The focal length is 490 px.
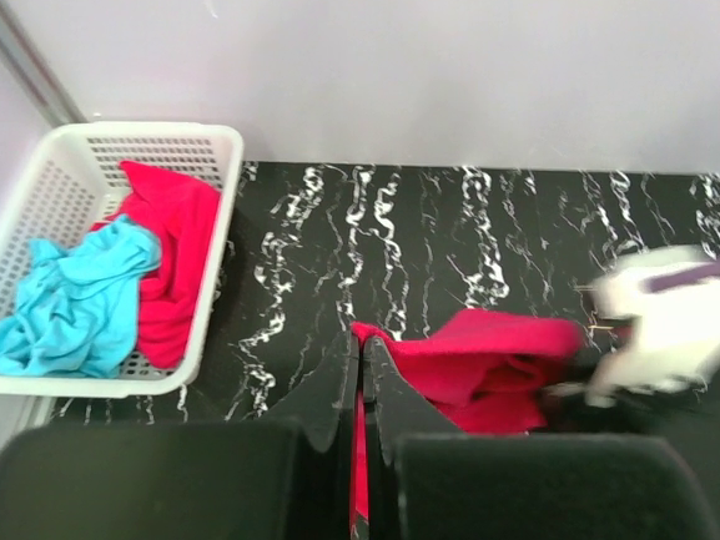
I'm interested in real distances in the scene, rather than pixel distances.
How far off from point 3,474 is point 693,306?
0.785 feet

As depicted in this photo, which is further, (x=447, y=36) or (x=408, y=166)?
(x=408, y=166)

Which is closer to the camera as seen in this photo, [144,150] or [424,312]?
[424,312]

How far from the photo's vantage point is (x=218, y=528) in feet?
0.12

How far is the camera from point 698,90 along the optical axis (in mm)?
585

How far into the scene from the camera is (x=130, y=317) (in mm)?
555

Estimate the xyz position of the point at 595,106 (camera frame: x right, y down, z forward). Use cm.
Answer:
(30.0, -20.8, 61.5)

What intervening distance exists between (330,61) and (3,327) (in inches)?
18.24

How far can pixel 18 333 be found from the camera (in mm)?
513

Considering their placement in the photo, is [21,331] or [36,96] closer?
[21,331]

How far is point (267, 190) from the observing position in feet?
2.32

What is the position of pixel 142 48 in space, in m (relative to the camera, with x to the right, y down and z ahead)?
(-0.249, -0.255, 0.567)

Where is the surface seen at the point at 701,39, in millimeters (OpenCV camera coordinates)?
(374, -253, 527)

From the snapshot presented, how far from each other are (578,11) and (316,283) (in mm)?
423

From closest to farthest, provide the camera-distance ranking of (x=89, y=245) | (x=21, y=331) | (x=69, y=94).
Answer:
(x=21, y=331) < (x=89, y=245) < (x=69, y=94)

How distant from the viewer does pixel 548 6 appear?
19.85 inches

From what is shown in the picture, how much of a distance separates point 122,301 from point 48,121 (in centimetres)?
27.1

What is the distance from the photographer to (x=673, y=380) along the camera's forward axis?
0.23 metres

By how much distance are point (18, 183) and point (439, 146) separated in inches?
21.07

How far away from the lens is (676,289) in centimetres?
20.5

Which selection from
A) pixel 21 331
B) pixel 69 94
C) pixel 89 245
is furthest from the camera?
pixel 69 94

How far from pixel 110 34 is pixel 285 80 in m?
0.20

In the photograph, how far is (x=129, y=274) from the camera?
56.5 cm
